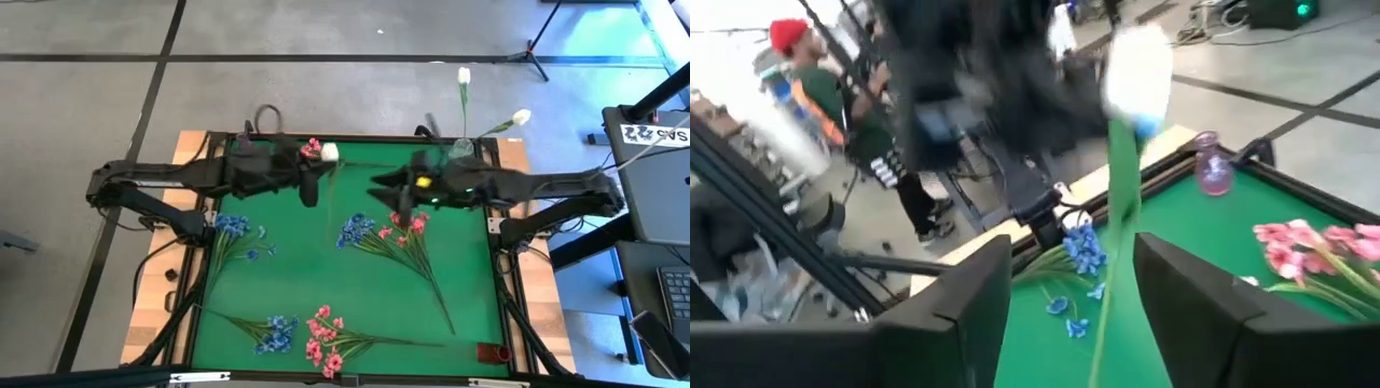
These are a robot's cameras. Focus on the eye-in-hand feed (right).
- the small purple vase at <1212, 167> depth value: 57.7 cm
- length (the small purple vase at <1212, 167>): 11.0 cm
